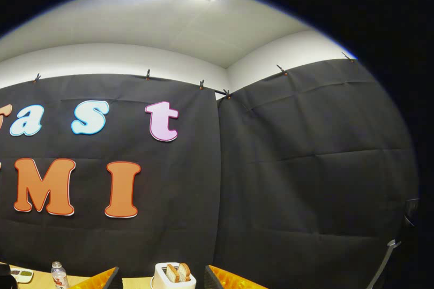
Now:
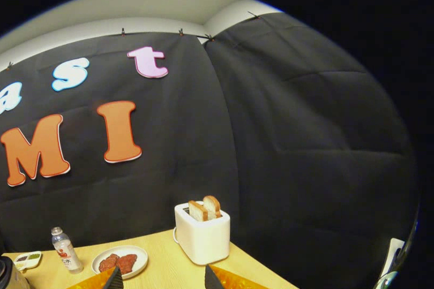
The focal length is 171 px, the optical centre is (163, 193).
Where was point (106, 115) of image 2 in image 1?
[114, 173]
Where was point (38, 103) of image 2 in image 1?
[56, 140]
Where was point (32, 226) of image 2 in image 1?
[30, 249]
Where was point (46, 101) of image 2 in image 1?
[63, 141]
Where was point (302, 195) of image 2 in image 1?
[267, 265]
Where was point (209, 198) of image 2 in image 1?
[183, 265]
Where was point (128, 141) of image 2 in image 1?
[128, 200]
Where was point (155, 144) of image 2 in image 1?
[150, 207]
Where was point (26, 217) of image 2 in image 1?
[25, 240]
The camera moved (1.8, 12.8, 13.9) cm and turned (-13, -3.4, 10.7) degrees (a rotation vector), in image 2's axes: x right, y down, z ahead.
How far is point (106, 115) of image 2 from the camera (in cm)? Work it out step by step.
Match in image 1: (114, 173)
Lens distortion: too large to triangulate
Estimated depth ≈ 62.9 cm
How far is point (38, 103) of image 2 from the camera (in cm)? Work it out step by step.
Match in image 1: (56, 140)
Lens distortion: too large to triangulate
Estimated depth ≈ 51.9 cm
